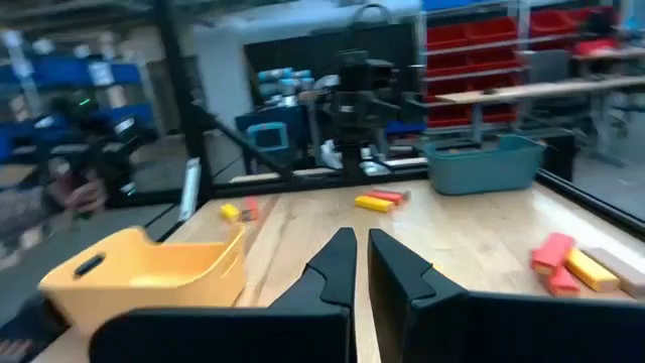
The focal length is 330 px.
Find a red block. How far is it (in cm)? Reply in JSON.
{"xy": [549, 255], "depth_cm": 36.0}
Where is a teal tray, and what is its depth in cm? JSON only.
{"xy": [498, 169], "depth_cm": 60.1}
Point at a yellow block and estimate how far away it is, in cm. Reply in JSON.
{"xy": [599, 278], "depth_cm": 33.6}
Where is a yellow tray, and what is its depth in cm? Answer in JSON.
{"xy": [131, 273], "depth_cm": 46.3}
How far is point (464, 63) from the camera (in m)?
3.81
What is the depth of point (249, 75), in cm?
432.8
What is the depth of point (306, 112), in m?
2.89
